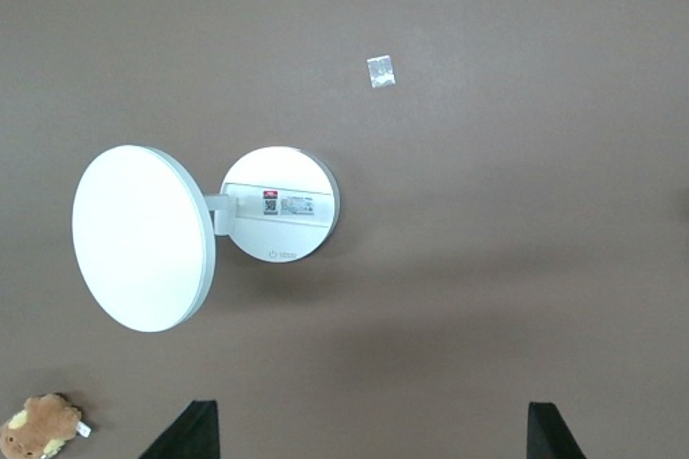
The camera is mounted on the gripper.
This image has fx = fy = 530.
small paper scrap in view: Yes
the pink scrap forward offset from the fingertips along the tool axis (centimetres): Not in view
